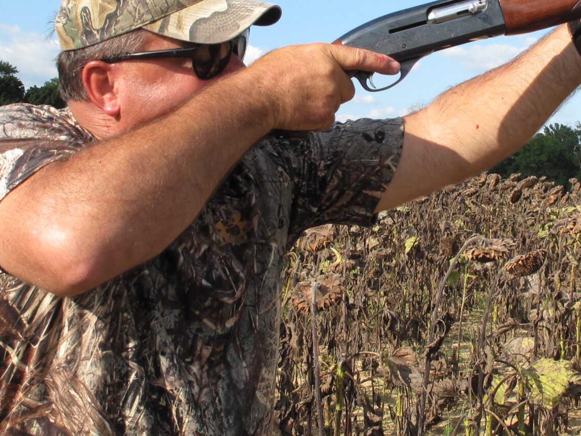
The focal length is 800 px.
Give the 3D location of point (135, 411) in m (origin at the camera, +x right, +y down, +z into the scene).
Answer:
(-0.28, 0.35, 1.54)

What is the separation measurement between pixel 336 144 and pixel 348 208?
0.17 m

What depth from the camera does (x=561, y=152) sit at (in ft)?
129

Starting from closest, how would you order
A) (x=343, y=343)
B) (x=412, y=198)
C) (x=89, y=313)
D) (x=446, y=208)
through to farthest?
(x=89, y=313) < (x=412, y=198) < (x=343, y=343) < (x=446, y=208)

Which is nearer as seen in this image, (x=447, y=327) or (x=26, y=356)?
(x=26, y=356)

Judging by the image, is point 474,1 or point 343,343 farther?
point 343,343

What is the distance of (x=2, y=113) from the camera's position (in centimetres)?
159

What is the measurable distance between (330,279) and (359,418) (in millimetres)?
1810

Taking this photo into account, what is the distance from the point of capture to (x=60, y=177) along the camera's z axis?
4.24 feet

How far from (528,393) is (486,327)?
0.40m

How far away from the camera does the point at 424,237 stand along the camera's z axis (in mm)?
8633

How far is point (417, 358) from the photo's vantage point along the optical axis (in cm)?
300

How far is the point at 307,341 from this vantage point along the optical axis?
409cm

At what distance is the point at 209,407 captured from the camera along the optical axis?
1.61 m

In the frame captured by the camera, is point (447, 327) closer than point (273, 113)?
No

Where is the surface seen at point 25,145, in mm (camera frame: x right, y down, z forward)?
(-453, -130, 1444)

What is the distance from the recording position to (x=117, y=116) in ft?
5.37

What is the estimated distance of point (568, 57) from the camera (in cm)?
215

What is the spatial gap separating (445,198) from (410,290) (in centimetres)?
249

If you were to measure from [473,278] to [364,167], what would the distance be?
22.9 feet

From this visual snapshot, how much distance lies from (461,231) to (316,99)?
24.1 ft

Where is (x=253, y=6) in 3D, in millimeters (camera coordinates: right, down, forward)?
(-75, -436, 1637)

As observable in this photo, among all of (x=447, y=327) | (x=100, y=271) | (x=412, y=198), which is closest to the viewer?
(x=100, y=271)
